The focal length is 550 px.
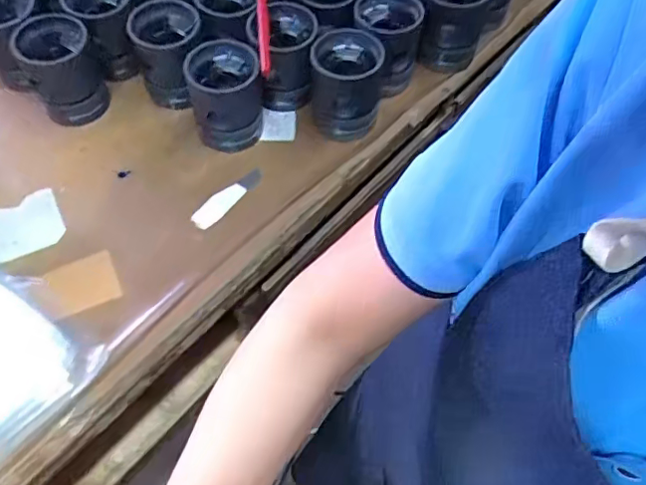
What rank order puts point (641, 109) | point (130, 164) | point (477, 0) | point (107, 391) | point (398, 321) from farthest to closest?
1. point (477, 0)
2. point (130, 164)
3. point (107, 391)
4. point (398, 321)
5. point (641, 109)

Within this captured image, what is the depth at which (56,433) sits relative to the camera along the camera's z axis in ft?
1.83

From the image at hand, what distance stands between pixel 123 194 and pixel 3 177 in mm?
160

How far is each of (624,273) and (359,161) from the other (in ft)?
1.94

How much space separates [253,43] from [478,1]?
335 millimetres

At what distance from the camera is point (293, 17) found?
79.9 cm

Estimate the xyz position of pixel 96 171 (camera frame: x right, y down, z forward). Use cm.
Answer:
(-31.1, -9.7, 74.7)

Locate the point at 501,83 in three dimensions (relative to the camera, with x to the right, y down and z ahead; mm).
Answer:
(85, -76, 269)

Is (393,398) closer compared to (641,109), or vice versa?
(641,109)

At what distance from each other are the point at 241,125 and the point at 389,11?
0.28m

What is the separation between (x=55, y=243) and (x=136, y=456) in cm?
32.4

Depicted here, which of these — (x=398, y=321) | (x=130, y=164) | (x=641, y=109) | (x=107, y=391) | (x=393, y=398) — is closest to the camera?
(x=641, y=109)

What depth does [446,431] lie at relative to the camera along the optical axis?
380 millimetres

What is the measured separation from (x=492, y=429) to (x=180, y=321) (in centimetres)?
40.2

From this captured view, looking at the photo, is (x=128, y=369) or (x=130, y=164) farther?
(x=130, y=164)

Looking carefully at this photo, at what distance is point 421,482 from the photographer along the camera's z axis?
0.43 metres

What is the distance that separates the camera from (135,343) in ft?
1.99

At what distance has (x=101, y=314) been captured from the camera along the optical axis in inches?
24.65

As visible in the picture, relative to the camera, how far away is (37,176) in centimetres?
78.4

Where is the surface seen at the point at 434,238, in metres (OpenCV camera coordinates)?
(0.056, -0.002, 0.281)

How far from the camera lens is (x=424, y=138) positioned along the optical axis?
2.851ft

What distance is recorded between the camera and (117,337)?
23.78 inches

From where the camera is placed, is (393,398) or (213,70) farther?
(213,70)
